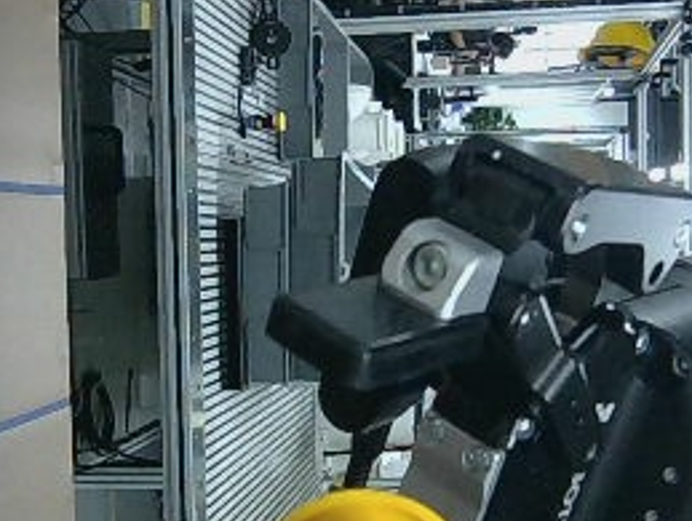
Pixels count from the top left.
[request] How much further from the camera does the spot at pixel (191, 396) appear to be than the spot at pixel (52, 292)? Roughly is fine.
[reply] Looks like 2 feet.
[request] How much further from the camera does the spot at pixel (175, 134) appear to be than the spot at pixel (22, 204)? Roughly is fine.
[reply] Looks like 2 feet.
